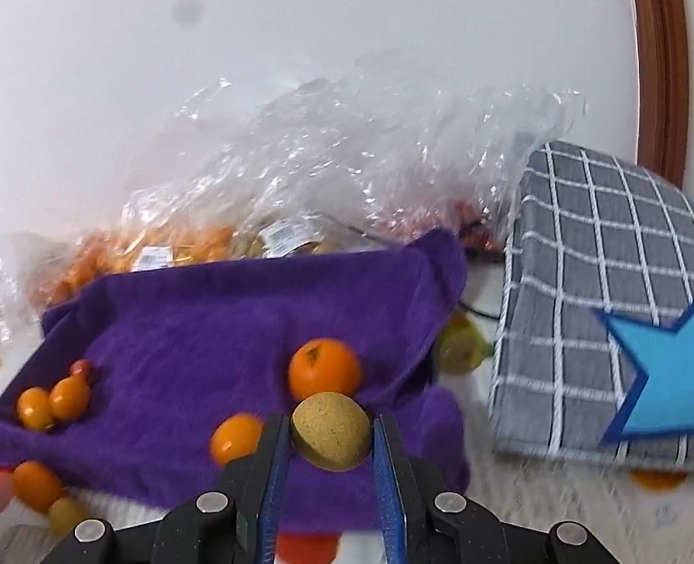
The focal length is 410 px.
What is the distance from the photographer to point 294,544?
0.168 m

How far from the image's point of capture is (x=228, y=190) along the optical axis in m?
0.432

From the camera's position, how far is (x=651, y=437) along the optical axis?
0.521 ft

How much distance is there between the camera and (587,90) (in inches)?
16.53

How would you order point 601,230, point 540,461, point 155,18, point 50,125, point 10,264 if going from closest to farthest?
1. point 540,461
2. point 601,230
3. point 10,264
4. point 155,18
5. point 50,125

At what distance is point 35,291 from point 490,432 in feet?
1.609

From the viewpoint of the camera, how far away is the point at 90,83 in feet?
1.357

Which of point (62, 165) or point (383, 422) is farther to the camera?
point (62, 165)

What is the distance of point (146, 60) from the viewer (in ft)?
1.338

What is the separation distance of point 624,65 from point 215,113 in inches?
20.38

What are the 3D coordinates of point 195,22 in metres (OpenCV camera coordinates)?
(-0.176, -0.319, 0.390)

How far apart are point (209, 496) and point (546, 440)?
172 millimetres

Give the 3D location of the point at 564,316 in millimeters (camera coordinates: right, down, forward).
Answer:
(151, 21, 252)

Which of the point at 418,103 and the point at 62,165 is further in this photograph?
the point at 62,165

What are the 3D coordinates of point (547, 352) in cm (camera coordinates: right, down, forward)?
(12.6, 4.1, 22.7)

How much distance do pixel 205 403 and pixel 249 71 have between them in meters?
0.377

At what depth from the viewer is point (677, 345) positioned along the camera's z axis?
8.07 inches

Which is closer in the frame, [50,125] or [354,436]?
[354,436]

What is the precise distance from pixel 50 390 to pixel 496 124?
43.3 cm

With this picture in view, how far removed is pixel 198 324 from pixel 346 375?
0.171m

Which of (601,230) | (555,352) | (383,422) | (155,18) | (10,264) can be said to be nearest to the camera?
(383,422)

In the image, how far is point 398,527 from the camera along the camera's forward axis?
0.070m

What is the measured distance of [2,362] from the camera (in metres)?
0.334
